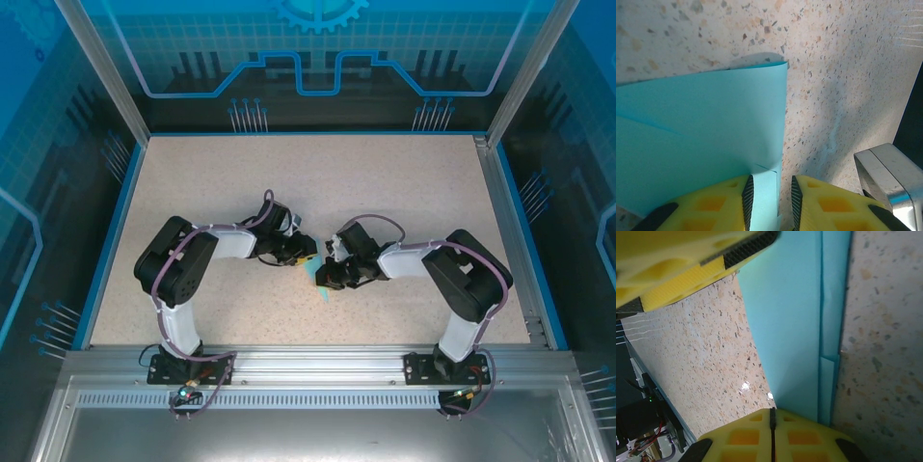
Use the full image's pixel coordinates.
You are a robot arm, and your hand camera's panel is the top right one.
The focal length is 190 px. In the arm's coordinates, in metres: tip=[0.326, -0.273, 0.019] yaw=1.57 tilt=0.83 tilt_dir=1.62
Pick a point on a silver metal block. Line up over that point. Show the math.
Silver metal block: pixel (884, 178)
Spot straight below the gripper: (759, 175)
Gap right in the image ~ 0.040 m
Gap up in the image ~ 0.002 m
Image right, in the arm's axes = (cos(yaw), sin(yaw)) = (cos(1.57), sin(1.57)) = (0.001, 1.000)
Image up, in the arm's axes = (-sin(yaw), cos(yaw)) = (-1.000, 0.001)
Move = gap right * image right + gap up * image up = 0.040 * (0.001, 1.000) + 0.002 * (-1.000, 0.001) = (-0.002, 0.040) m
Target = tip + move = (0.326, -0.273) + (-0.002, 0.040) = (0.324, -0.233) m
Distance to move = sqrt((-0.002)**2 + 0.040**2) = 0.040 m
Already lined up (within 0.02 m)? 0.040 >= 0.02, so no
